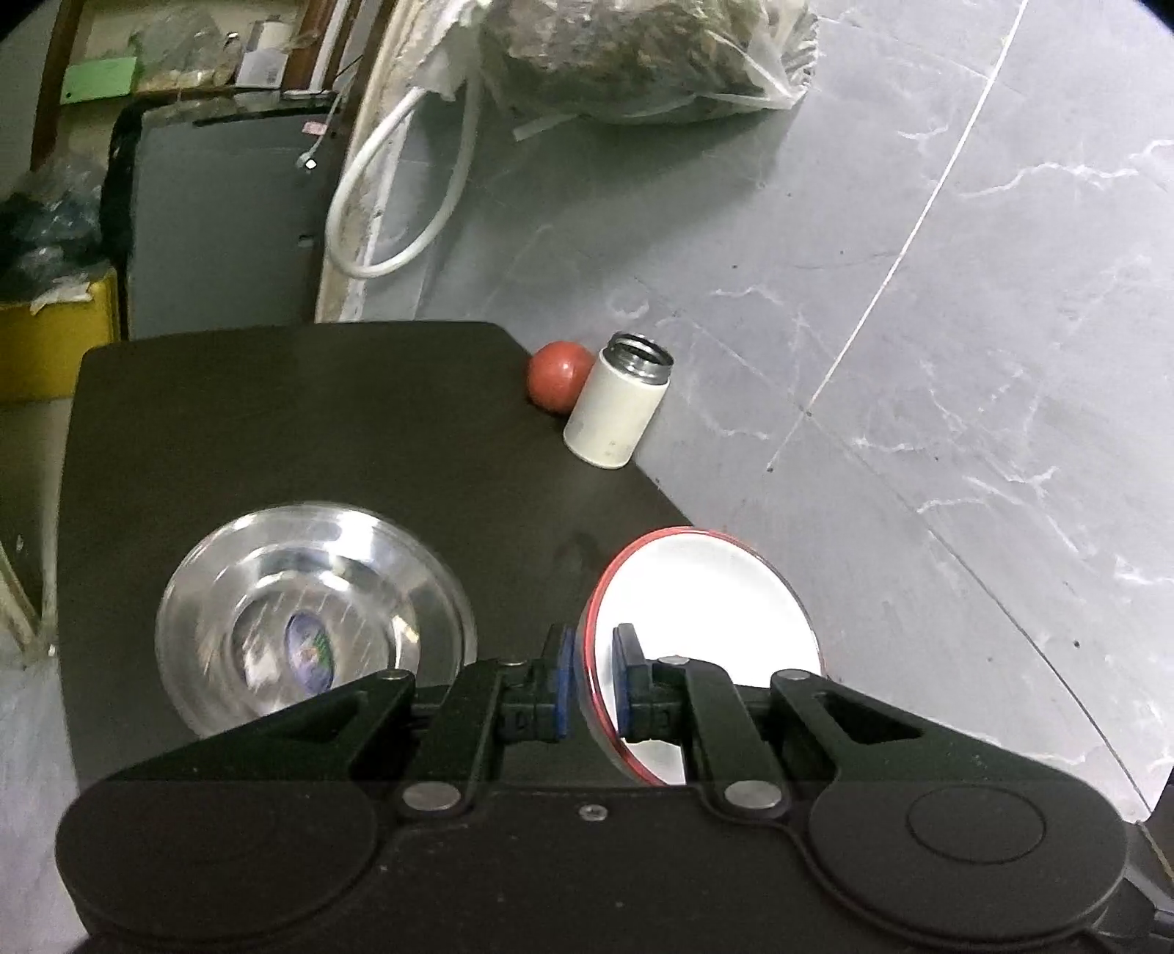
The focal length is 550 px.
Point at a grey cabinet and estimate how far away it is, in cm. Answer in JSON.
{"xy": [221, 221], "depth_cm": 75.9}
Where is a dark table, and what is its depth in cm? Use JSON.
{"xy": [294, 425], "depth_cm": 37.6}
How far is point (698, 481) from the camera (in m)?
0.474
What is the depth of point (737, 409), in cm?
43.3
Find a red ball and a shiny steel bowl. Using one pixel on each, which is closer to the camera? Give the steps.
Red ball: at (559, 373), depth ≈ 48.9 cm
Shiny steel bowl: at (316, 616), depth ≈ 26.3 cm
Comparison: 26.3 < 48.9
Answer: shiny steel bowl
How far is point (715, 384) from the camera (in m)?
0.443
